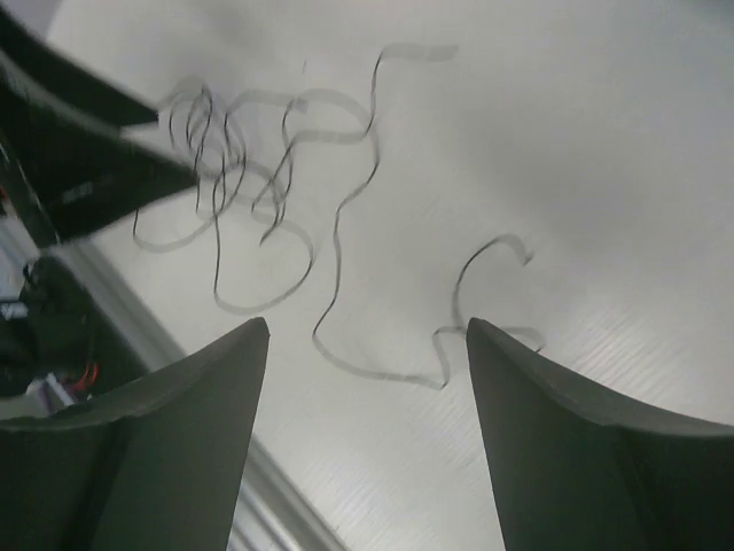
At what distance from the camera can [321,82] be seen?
36.5 cm

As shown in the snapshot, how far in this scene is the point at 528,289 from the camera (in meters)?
0.315

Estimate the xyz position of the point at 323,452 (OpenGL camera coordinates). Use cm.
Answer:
(-4.1, -15.1, -37.2)

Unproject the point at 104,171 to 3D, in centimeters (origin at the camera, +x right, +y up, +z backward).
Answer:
(-13.4, 5.0, -22.1)

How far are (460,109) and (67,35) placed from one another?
1.420 ft

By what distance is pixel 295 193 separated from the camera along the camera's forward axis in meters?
0.375

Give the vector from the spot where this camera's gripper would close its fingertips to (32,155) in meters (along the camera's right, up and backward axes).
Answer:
(-0.150, 0.069, -0.047)

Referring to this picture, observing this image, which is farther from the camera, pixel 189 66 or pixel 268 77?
pixel 189 66

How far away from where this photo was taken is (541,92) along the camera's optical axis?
1.016ft

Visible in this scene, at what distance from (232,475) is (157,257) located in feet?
1.209

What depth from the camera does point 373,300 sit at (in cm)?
35.4

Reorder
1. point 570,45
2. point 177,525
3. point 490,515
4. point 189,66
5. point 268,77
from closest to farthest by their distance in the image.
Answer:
point 177,525 < point 570,45 < point 490,515 < point 268,77 < point 189,66

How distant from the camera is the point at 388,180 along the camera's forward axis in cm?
34.8

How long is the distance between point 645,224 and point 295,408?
0.298 metres

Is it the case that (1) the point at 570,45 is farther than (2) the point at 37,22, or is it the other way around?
(2) the point at 37,22

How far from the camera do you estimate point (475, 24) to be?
1.063 feet

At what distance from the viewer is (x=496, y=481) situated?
11.7 cm

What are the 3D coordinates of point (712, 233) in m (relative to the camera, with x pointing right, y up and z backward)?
(0.212, 0.024, -0.278)

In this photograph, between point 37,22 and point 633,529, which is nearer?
point 633,529

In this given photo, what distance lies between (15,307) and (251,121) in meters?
0.334

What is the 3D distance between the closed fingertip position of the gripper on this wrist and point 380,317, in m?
0.204

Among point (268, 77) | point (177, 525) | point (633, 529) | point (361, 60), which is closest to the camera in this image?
point (633, 529)

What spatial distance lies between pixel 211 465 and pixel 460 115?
0.297m

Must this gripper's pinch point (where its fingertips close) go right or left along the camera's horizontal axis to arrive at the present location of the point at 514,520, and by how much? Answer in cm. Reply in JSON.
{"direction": "right", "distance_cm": 3.4}

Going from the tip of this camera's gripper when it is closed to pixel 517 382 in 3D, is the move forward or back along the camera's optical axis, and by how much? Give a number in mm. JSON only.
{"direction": "back", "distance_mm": 51}

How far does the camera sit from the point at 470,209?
0.327 meters

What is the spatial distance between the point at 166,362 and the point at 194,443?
1.256ft
